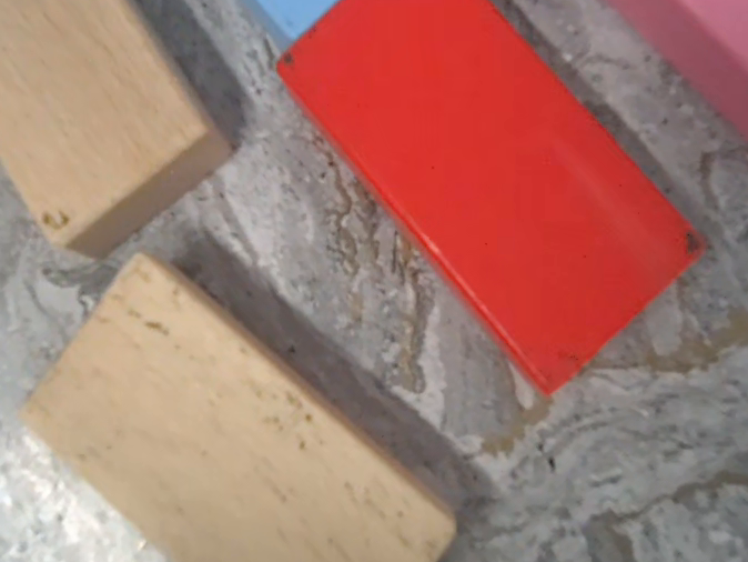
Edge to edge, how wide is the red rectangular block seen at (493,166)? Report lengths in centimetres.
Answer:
Approximately 3.0 centimetres
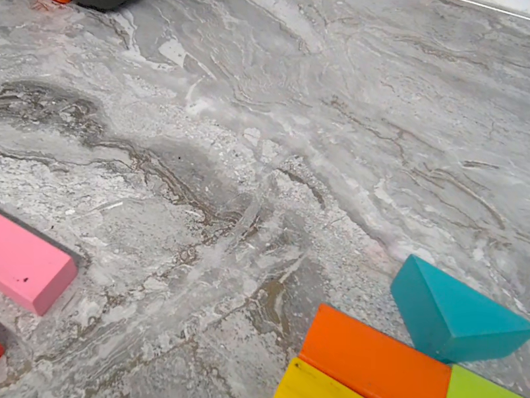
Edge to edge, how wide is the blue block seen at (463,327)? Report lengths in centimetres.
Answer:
Approximately 3.4 centimetres
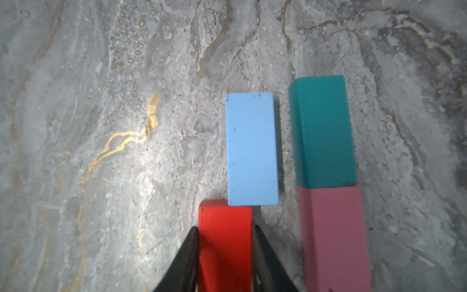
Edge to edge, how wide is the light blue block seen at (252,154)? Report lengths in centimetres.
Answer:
Approximately 2.7 centimetres
